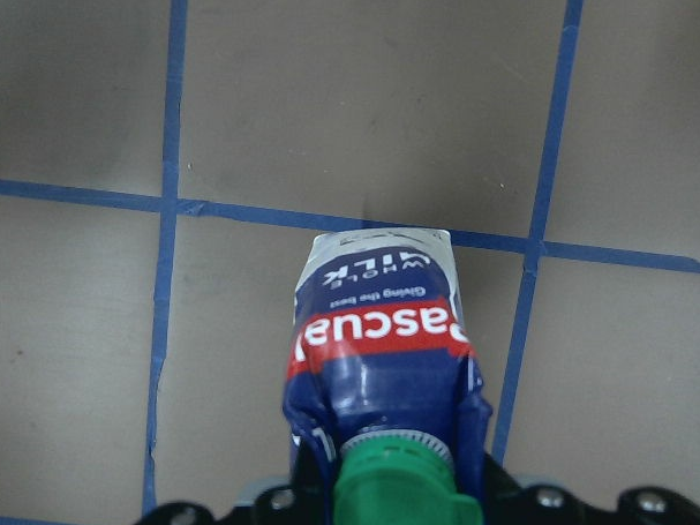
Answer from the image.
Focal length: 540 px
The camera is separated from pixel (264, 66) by 13 inches.
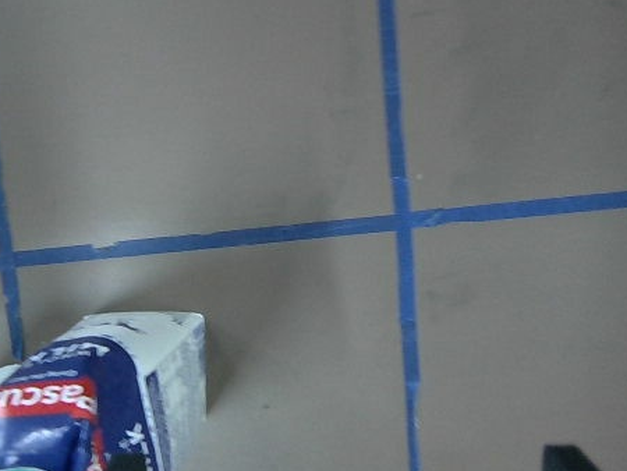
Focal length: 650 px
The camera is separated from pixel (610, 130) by 15 inches.
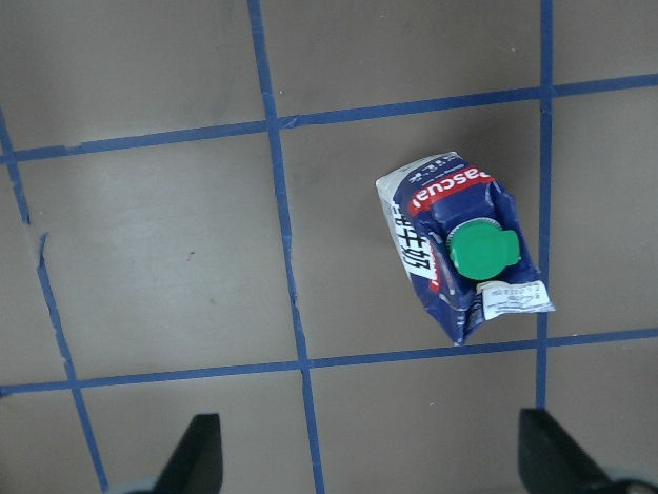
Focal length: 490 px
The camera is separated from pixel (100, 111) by 17 inches.
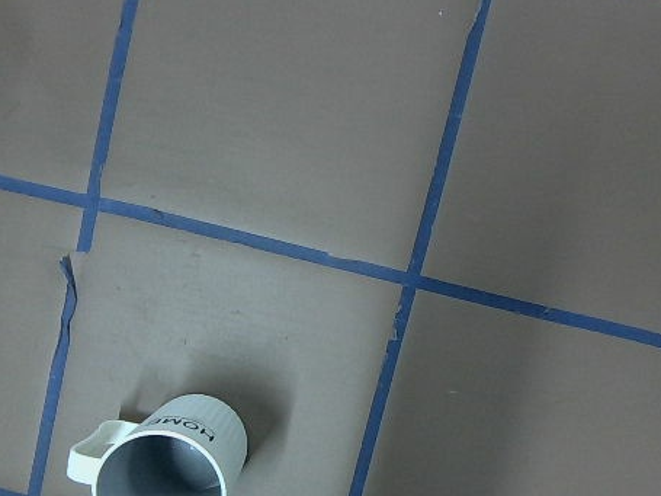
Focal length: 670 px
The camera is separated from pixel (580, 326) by 19 inches.
